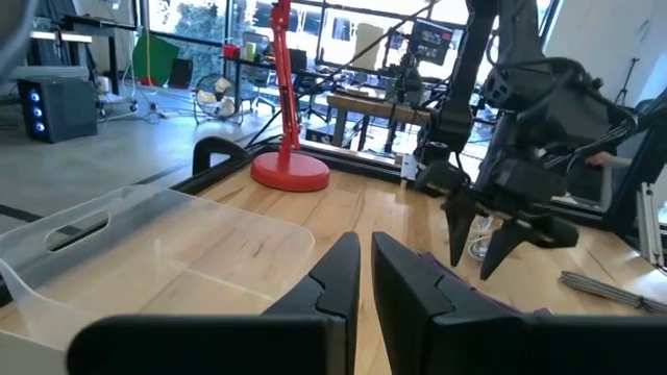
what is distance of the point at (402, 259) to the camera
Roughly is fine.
8 centimeters
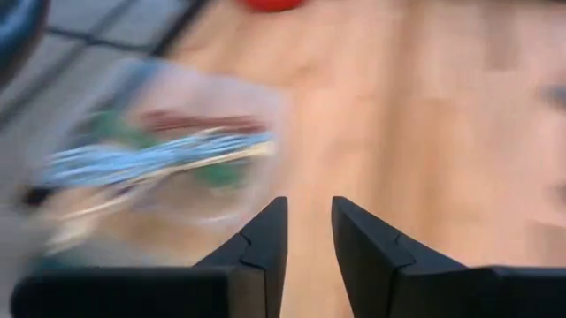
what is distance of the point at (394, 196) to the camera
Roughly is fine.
30 centimeters
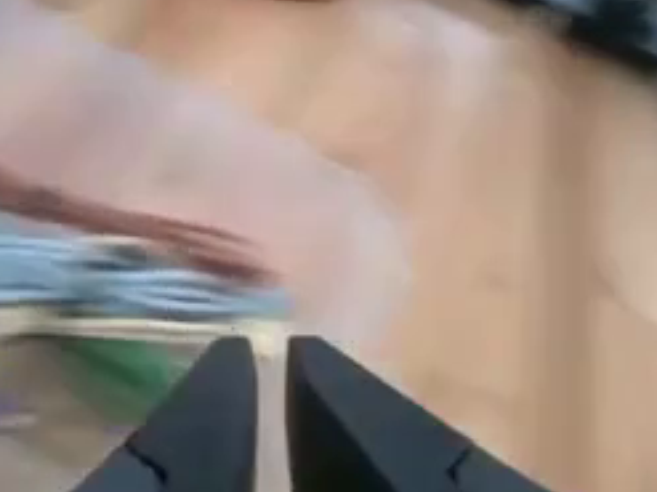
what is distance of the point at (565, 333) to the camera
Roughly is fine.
42 centimeters
